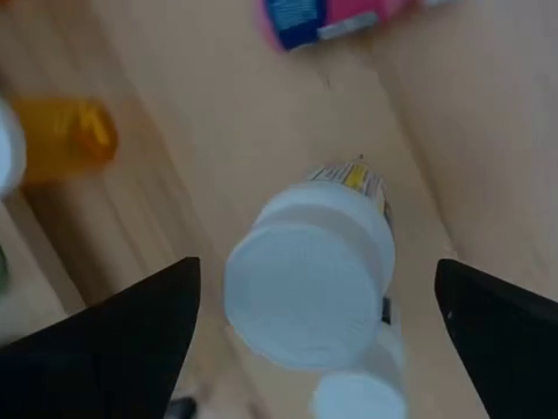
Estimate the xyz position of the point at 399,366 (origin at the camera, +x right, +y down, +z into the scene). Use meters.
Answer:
(0.045, 0.059, 0.138)

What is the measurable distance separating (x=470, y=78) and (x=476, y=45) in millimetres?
13

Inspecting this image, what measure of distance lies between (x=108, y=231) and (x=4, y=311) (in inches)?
2.54

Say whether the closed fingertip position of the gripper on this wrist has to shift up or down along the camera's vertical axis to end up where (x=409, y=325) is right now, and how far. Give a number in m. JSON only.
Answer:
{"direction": "down", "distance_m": 0.039}

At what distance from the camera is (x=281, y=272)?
0.297 ft

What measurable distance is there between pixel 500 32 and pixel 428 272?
0.108 meters

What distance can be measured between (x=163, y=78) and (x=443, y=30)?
13.2 cm

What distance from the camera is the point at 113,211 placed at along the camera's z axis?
0.219m

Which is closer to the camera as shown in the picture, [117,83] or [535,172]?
[535,172]

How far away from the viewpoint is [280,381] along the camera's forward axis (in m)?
0.217

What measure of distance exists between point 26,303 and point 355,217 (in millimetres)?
182

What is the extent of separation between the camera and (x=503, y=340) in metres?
0.077

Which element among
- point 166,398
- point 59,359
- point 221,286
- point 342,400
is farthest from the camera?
point 221,286

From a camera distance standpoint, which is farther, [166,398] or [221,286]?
[221,286]

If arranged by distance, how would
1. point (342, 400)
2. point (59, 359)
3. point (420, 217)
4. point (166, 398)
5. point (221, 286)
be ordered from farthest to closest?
point (221, 286)
point (420, 217)
point (342, 400)
point (166, 398)
point (59, 359)

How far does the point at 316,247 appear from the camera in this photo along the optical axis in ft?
0.288

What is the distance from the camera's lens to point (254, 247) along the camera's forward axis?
91mm

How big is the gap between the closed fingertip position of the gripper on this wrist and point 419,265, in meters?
0.089

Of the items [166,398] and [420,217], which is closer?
[166,398]

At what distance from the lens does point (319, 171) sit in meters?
0.167

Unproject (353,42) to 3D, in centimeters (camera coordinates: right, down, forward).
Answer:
(3.3, -7.3, 16.4)

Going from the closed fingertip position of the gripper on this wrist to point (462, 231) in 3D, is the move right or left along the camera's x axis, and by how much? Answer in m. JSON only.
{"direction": "right", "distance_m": 0.071}

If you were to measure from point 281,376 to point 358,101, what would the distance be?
156mm

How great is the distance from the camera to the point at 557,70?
0.146m

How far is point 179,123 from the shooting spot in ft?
0.640

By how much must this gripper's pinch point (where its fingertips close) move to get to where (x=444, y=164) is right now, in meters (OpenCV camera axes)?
(0.060, -0.040, 0.057)

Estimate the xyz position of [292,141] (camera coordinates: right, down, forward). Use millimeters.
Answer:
(7, -33, 182)
